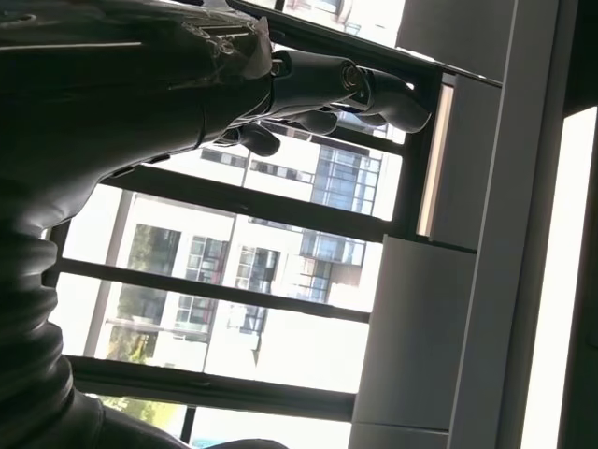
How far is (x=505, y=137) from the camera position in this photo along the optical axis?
7.101 ft

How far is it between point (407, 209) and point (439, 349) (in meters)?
0.807

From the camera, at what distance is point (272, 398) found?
7.210 feet

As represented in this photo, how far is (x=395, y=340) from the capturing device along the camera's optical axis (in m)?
2.159

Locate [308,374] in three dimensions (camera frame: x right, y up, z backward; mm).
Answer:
(58, -844, -2266)

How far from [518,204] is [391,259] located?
0.775 m

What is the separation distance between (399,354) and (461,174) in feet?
3.497

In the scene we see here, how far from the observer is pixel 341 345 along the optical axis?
2291mm

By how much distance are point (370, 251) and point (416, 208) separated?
373mm

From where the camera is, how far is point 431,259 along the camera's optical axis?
2.212m

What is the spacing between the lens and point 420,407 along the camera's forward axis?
213.8 centimetres

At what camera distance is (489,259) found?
2137 millimetres

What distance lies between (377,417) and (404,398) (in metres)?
0.172

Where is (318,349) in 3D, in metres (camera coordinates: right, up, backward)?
(0.112, -0.706, -2.278)

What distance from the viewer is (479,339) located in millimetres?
2113

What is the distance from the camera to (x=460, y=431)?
2075mm

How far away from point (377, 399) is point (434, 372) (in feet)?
1.152

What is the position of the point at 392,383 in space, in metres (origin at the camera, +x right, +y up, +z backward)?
(0.508, -0.854, -2.140)
